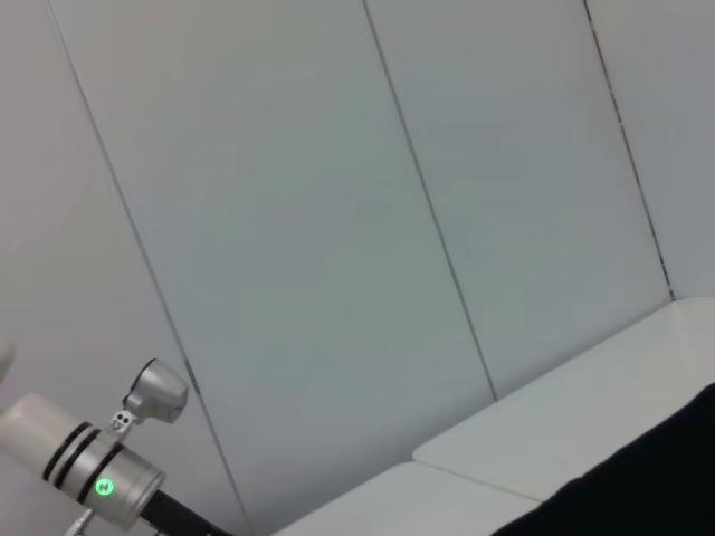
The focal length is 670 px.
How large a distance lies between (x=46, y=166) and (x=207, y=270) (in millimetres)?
213

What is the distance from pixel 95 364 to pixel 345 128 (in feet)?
1.429

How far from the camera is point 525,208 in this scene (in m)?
1.037

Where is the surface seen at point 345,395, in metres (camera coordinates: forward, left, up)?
(0.909, 0.025, -0.169)

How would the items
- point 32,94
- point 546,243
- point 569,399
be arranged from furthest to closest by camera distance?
point 546,243
point 569,399
point 32,94

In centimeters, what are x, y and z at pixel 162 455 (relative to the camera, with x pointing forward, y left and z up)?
(81.4, 24.0, -22.0)

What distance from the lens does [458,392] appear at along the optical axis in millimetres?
979

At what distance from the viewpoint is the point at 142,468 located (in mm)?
561

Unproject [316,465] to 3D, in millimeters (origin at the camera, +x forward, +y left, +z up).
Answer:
(890, 62, -255)

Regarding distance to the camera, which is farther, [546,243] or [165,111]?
[546,243]

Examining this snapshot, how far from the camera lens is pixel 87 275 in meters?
0.786

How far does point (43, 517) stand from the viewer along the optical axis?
0.757 m

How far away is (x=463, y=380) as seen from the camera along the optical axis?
0.982 metres

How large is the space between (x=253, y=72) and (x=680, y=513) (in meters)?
0.681

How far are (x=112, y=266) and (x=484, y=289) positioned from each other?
0.517 meters

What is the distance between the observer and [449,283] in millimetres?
979

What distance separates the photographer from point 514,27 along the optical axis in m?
1.036

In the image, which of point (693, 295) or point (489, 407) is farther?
point (693, 295)

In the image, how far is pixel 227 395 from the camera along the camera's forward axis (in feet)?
2.778

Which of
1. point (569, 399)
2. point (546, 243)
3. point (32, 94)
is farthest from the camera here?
point (546, 243)

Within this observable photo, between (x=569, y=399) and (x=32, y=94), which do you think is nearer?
(x=32, y=94)

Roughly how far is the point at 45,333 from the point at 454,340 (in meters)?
0.533

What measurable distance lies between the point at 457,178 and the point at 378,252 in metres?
0.170
